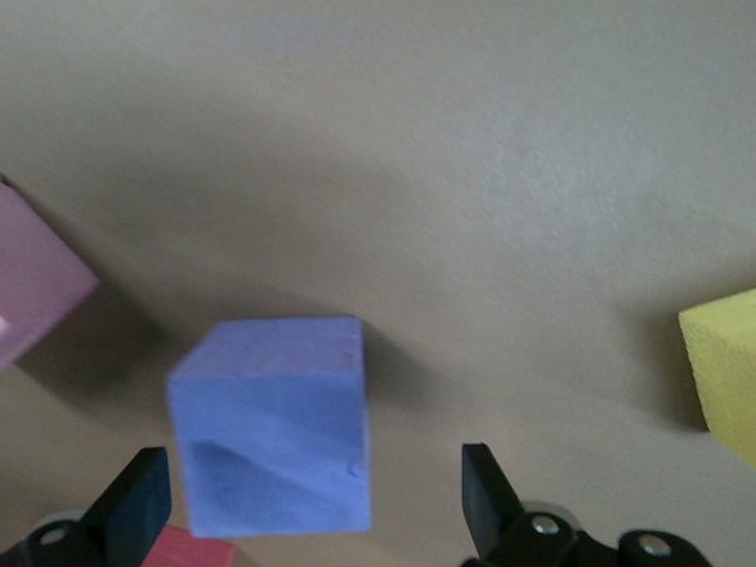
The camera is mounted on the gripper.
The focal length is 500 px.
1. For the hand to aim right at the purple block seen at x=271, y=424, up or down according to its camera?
Up
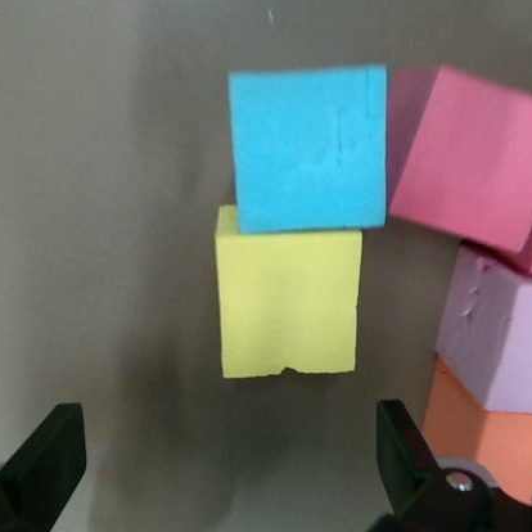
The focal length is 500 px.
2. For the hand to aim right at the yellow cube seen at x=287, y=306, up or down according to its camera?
Up
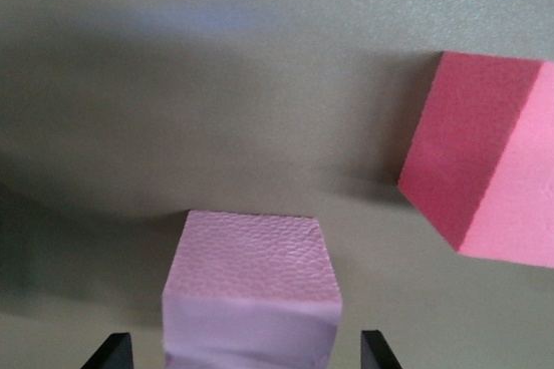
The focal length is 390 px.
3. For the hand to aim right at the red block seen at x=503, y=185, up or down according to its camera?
Up
